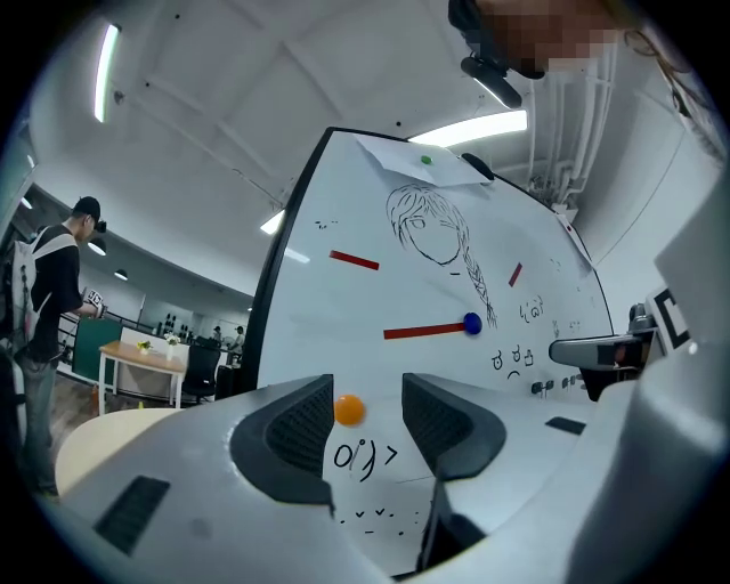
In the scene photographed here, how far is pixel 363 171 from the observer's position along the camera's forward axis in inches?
11.54

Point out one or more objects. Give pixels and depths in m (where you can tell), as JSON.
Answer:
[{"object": "blue magnet", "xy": [472, 325], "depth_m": 0.196}, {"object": "orange magnet", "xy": [349, 408], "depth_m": 0.148}, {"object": "person", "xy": [47, 308]}]

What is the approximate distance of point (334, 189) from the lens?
0.850ft

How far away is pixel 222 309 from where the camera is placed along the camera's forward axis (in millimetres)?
2892

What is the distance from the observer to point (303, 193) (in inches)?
9.64

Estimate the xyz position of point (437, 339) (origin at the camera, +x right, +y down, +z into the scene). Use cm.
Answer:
(8.3, 5.7, 19.2)

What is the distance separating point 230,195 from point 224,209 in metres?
0.275

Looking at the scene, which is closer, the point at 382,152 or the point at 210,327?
the point at 382,152

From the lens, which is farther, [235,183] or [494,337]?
[235,183]

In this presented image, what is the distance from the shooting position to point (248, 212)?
7.987 feet

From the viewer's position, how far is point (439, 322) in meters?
0.201

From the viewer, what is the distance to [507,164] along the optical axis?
1704 millimetres

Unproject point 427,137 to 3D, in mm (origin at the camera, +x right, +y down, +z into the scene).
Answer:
(521, -1345, 1162)

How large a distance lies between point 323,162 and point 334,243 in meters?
0.208

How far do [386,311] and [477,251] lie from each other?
203 millimetres

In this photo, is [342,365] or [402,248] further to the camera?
[402,248]

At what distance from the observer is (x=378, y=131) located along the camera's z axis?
1.738 m

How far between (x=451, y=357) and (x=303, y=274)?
0.201m
